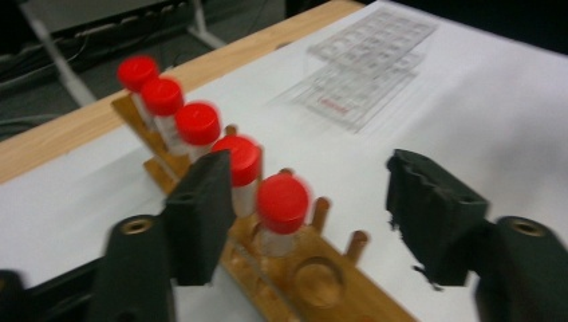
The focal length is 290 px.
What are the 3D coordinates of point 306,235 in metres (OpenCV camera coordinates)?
(0.011, 0.037, 0.147)

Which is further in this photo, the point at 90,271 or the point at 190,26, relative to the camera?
the point at 190,26

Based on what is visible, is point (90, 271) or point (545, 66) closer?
point (90, 271)

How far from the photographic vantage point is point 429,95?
37.2 cm

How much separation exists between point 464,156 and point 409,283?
161 millimetres

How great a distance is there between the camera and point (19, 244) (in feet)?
0.764

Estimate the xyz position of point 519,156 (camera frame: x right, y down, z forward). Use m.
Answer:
(0.247, -0.006, 0.303)

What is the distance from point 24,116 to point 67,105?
0.554 feet

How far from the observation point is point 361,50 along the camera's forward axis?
30.9 centimetres

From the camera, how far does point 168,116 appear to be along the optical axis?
153 millimetres

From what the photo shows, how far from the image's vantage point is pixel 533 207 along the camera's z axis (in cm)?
26.0

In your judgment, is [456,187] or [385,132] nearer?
[456,187]

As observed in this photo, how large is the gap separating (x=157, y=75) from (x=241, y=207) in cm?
9.2

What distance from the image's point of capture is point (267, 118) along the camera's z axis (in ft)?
1.110

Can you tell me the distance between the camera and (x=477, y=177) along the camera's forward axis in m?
0.283

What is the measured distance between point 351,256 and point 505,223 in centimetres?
10.8

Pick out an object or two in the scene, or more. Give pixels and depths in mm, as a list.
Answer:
- rack (335, 295): 129 mm

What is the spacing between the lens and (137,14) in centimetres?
188.7
